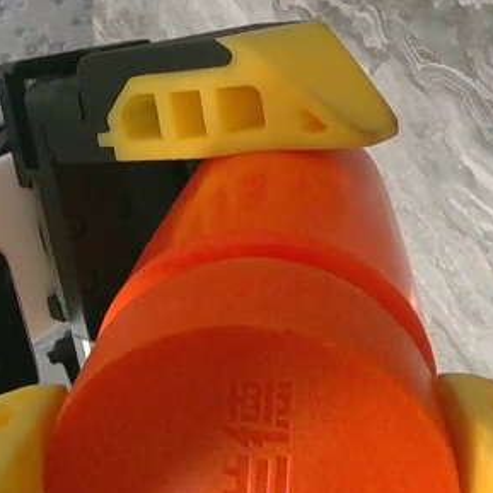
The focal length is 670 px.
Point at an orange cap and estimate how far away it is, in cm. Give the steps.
Pixel: (249, 420)
Edge pixels: (60, 414), (439, 414)
Apparent size = 439 − 60 = 379 px
Physical size ≈ 4.3 cm
Depth = focal length × physical size / apparent size = 670 × 4.3 / 379 = 7.6 cm
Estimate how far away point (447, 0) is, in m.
0.316
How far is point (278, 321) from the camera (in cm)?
7.3
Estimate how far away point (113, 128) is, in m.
0.155
